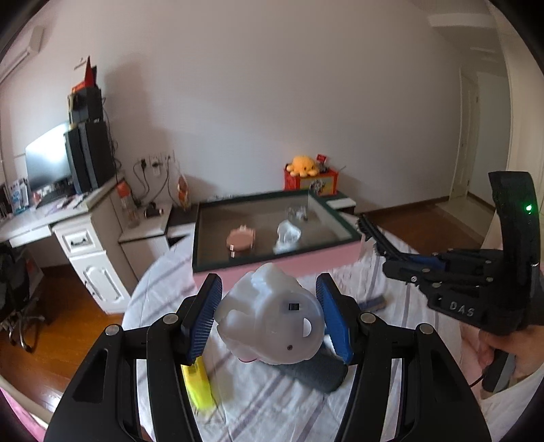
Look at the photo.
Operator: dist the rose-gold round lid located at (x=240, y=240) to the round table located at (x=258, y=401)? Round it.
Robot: I'd say 24 cm.
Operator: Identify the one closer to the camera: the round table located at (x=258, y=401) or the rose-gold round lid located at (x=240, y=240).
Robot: It looks like the round table is nearer.
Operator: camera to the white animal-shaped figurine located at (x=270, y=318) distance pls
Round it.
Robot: The depth is 9 cm.
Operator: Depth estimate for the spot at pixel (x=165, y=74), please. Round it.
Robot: 92 cm from the camera.
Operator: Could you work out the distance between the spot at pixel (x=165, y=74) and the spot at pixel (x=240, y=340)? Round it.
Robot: I get 140 cm.
